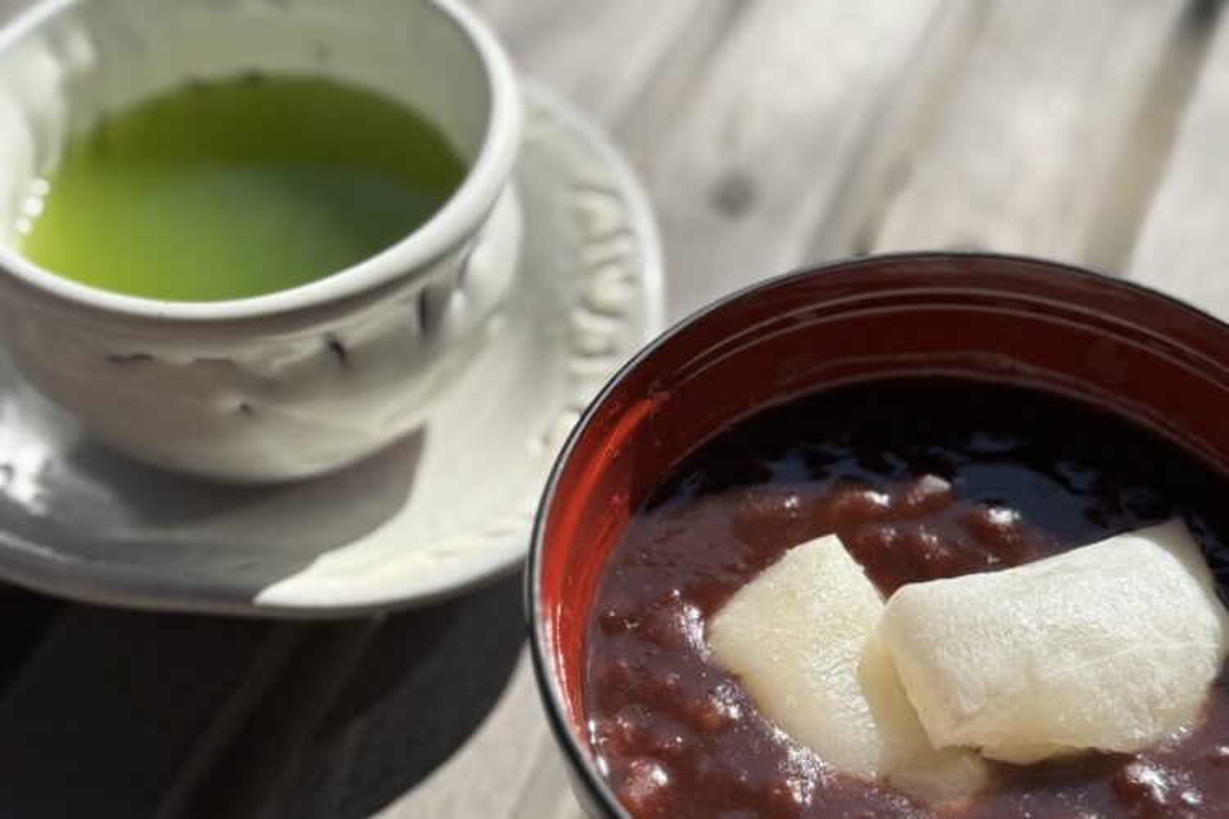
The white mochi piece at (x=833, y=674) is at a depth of 35.9 cm.
